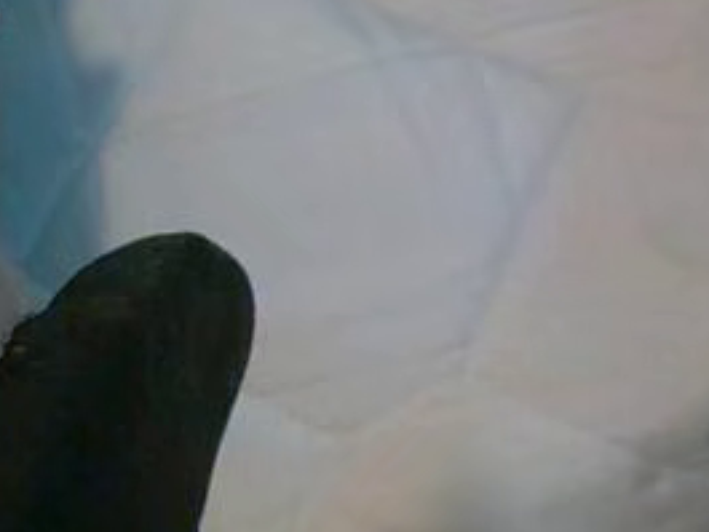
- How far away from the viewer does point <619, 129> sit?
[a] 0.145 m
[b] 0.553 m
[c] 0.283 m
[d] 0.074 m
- [c] 0.283 m
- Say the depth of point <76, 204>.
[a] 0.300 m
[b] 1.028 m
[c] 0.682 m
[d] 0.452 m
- [a] 0.300 m
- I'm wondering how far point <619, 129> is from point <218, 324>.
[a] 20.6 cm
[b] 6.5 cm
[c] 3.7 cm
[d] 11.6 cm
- [a] 20.6 cm
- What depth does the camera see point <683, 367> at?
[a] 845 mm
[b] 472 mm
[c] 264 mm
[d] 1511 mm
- [c] 264 mm
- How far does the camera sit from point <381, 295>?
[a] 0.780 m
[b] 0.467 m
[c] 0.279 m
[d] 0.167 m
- [c] 0.279 m
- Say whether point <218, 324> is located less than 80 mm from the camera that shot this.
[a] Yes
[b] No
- [b] No
